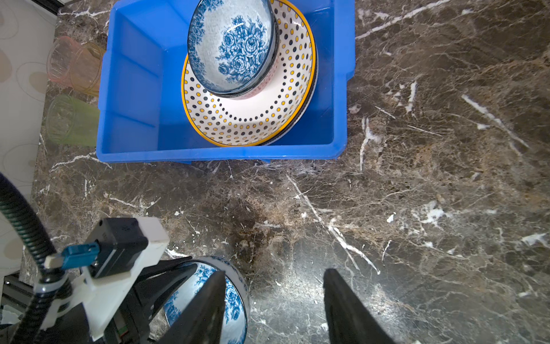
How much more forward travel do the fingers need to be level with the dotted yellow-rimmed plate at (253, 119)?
approx. 22.3 cm
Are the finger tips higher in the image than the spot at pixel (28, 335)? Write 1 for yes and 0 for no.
1
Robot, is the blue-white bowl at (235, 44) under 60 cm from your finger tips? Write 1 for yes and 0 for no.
1
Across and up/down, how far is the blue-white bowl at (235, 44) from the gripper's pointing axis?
5.1 cm to the left, 11.2 cm up
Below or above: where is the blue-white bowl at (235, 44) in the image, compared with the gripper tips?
above
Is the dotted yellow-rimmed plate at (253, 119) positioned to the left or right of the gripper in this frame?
left
